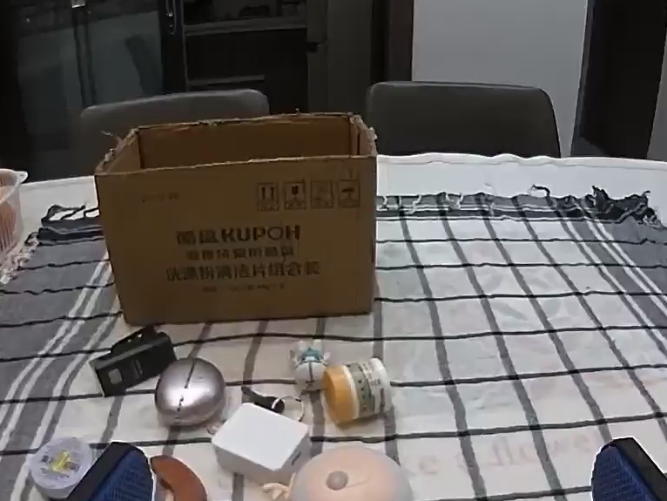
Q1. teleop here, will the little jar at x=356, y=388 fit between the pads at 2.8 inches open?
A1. Yes

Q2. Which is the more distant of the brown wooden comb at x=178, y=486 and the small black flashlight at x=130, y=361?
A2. The small black flashlight

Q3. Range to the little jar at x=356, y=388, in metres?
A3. 0.361 metres

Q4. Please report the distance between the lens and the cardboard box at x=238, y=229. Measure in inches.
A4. 16.6 inches

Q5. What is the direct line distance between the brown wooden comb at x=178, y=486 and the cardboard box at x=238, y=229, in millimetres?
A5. 206 millimetres

